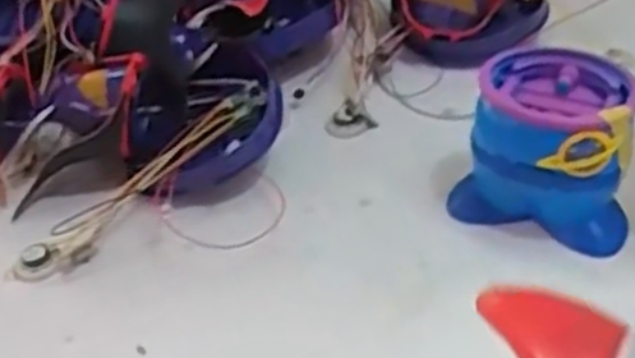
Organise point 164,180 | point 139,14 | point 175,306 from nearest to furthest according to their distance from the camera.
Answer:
point 175,306 < point 164,180 < point 139,14

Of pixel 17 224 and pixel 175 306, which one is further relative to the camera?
pixel 17 224

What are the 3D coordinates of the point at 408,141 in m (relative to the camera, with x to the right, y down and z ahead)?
(0.057, -0.024, 0.599)

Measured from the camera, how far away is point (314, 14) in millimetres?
653

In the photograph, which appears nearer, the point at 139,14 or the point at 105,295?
the point at 105,295

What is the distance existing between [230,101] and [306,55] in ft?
0.32

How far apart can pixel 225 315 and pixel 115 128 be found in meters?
0.14

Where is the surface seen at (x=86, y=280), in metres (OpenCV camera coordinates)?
(-0.127, 0.056, 0.509)

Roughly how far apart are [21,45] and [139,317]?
221 millimetres

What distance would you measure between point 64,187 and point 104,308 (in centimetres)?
10.6

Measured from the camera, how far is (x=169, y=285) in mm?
494

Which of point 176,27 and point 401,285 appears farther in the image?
point 176,27

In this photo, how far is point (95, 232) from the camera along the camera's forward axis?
522mm

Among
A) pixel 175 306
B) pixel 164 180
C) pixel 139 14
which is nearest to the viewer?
pixel 175 306

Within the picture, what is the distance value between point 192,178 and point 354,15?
7.80 inches

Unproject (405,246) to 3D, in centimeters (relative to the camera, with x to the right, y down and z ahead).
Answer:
(4.8, 3.7, 51.9)

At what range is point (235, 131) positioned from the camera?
1.819 ft

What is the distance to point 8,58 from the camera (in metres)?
0.58

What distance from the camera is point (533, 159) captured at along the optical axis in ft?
1.63

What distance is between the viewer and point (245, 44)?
0.63 meters

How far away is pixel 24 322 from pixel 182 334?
85 mm

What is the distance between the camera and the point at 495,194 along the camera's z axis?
1.690 feet

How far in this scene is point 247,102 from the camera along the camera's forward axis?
0.57 meters
